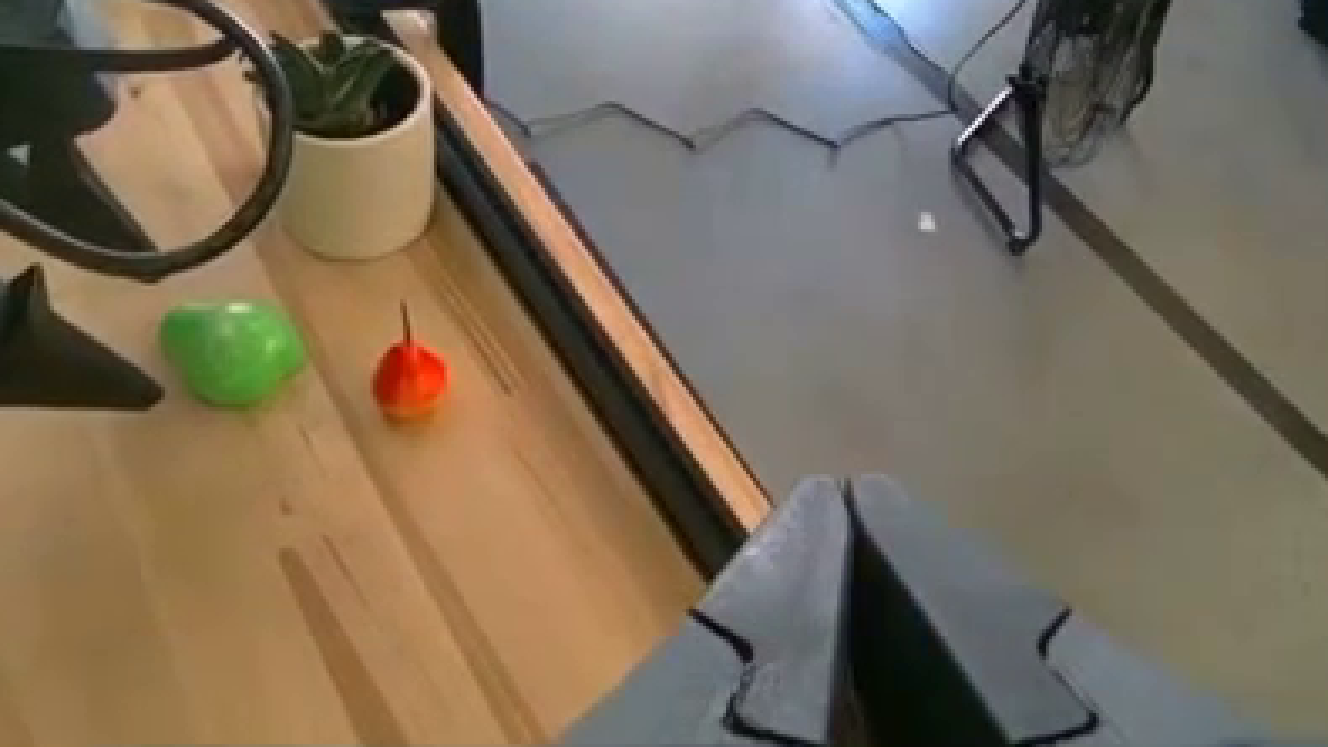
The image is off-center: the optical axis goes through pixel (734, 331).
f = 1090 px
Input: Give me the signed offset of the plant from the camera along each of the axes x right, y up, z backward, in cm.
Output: (-18.1, 11.3, -47.7)
